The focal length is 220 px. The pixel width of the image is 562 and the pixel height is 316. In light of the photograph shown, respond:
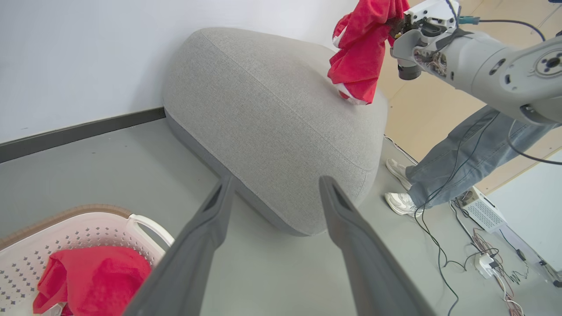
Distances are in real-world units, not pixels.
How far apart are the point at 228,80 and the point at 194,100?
10.7 centimetres

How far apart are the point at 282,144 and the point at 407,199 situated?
0.897 metres

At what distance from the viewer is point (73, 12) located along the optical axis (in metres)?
0.324

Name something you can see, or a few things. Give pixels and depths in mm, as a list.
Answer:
- seat (271, 119): 446 mm
- power strip (484, 266): 1105 mm

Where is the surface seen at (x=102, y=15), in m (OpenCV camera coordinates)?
(-0.316, -0.242, 0.361)

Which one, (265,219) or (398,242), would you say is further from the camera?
(398,242)

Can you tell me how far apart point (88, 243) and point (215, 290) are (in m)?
0.254

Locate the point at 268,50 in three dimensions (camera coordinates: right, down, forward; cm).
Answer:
(-2.9, -25.0, 52.7)

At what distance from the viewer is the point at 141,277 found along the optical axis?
31.4cm

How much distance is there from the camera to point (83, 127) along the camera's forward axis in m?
0.494

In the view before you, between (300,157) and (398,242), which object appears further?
(398,242)

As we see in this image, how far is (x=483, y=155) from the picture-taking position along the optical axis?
2.808 ft

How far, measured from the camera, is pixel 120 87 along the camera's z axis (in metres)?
0.502

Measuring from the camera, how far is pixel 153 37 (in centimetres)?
47.2

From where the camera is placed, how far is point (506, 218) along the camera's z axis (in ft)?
5.871

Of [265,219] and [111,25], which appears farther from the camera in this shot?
[265,219]

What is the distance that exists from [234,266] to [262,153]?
0.274 m

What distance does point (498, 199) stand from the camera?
5.838 feet
